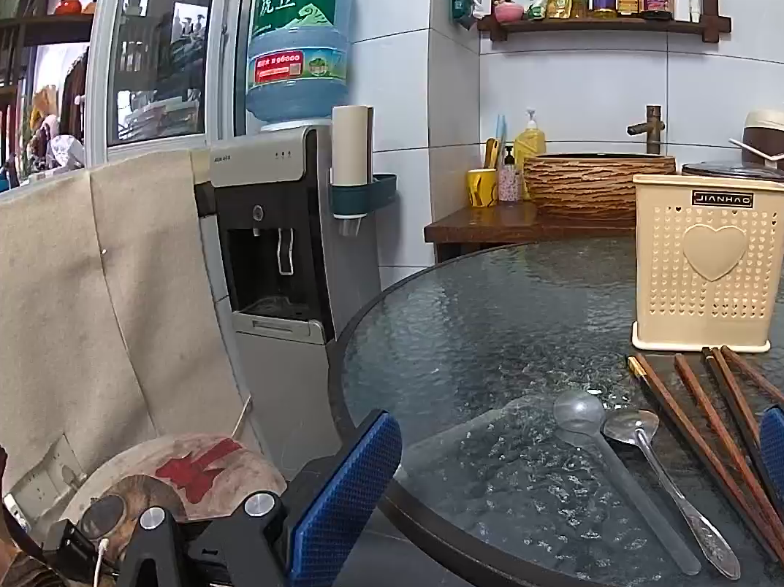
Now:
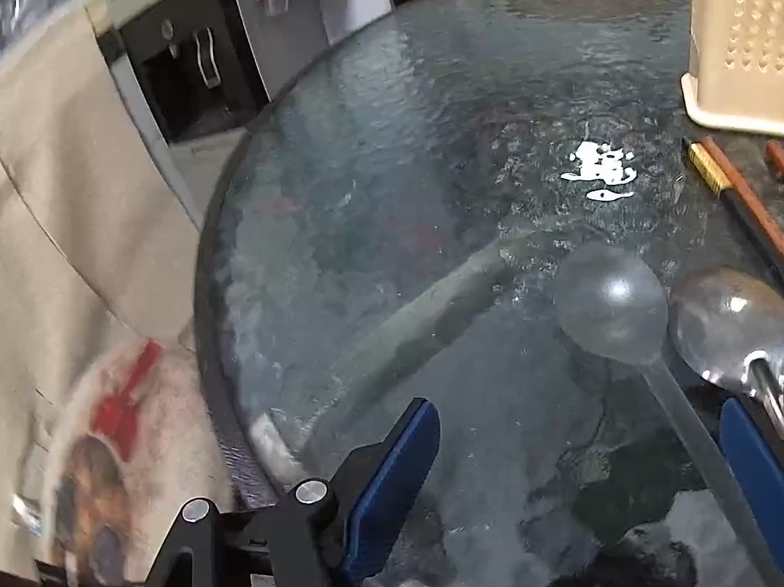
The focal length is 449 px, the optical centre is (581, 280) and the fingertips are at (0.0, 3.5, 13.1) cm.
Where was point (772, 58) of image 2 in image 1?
[676, 306]
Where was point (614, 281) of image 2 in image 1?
[575, 403]
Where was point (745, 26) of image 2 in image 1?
[659, 289]
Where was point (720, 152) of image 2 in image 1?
[644, 360]
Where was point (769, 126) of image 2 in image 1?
[680, 346]
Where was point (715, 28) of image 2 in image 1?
[643, 292]
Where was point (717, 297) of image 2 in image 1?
[630, 421]
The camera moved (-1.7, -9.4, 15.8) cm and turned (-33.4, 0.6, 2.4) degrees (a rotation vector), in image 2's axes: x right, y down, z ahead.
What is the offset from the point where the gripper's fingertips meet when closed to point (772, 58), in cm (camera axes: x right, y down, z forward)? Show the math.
Same point in image 1: (676, 306)
Lens distortion: too large to triangulate
Estimated depth ≈ 18.7 cm
Right of the camera ≈ 9.4 cm
Down from the camera ≈ -10.9 cm
Offset = (right, down, depth) - fingertips = (9.4, -10.9, 18.7) - (0.0, 3.5, 13.1) = (9.4, -14.4, 5.6) cm
Between the fingers? no
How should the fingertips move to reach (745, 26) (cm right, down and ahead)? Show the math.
Same point in image 1: (659, 289)
Lens distortion: too large to triangulate
Estimated depth ≈ 17.5 cm
Right of the camera ≈ 7.7 cm
Down from the camera ≈ -11.8 cm
Offset = (right, down, depth) - fingertips = (7.7, -11.8, 17.5) - (0.0, 3.5, 13.1) = (7.7, -15.3, 4.4) cm
Between the fingers? no
